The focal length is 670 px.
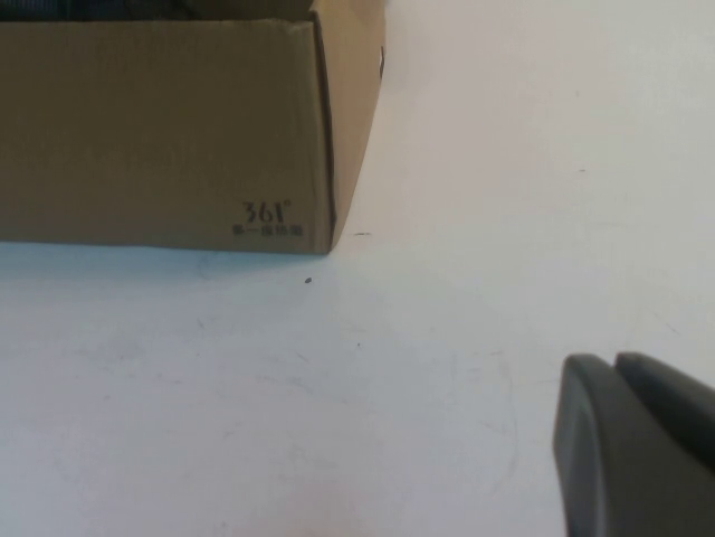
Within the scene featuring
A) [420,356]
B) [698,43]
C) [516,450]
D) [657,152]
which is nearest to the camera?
[516,450]

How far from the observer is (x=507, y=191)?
0.397 meters

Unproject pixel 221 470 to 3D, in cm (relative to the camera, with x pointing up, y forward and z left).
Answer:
(-7.6, 26.3, 4.9)

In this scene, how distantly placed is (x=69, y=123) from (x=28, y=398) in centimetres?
12.9

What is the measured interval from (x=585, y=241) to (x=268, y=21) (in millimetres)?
199

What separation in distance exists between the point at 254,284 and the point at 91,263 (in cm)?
9.3

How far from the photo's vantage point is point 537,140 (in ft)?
1.444

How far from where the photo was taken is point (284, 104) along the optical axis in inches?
11.57

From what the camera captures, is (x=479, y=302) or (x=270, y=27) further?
(x=479, y=302)

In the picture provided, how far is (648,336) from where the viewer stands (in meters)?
0.306

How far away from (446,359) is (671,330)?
0.104 metres

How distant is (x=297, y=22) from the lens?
0.275m

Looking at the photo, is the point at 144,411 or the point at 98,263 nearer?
the point at 144,411

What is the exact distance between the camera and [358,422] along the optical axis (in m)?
0.277

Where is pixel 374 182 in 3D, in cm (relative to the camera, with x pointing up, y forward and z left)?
(5.7, 41.2, -1.6)

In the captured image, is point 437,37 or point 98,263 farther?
point 437,37

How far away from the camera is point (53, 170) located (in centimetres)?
34.4

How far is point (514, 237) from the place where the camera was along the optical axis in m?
0.364

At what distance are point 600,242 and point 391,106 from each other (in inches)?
7.60

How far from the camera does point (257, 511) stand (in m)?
0.249

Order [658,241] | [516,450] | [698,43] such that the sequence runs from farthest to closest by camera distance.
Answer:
[698,43]
[658,241]
[516,450]

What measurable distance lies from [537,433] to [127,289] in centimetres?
21.2

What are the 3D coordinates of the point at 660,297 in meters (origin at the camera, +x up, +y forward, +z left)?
(-0.010, 0.325, -0.150)
